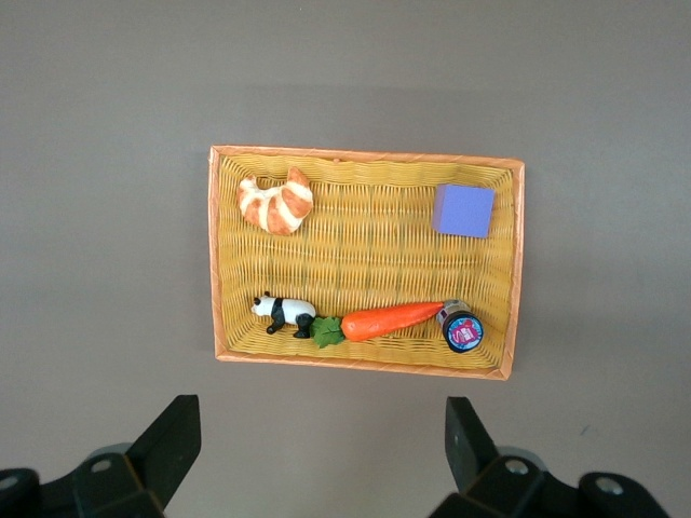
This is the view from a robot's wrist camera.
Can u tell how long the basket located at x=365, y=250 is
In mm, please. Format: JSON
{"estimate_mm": 395}

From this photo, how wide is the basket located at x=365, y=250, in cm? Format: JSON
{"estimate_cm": 27.7}

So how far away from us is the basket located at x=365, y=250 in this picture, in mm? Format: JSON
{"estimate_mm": 589}

